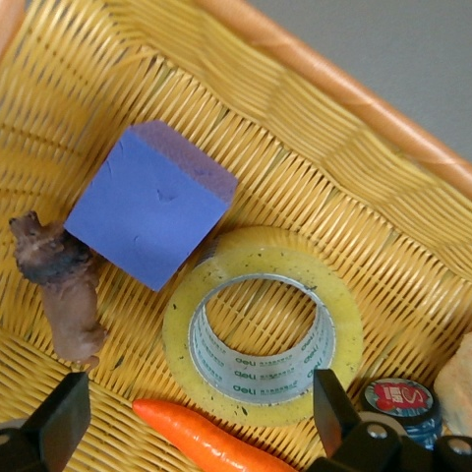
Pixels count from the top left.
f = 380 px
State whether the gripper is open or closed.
open
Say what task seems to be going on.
picking objects from a basket
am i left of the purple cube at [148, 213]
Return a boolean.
False
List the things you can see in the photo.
basket, purple block, roll of tape, brown animal figurine, orange carrot, small can with red label, tan object at the right edge, gripper fingers
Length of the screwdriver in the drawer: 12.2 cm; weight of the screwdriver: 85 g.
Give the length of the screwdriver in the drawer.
12.2 cm
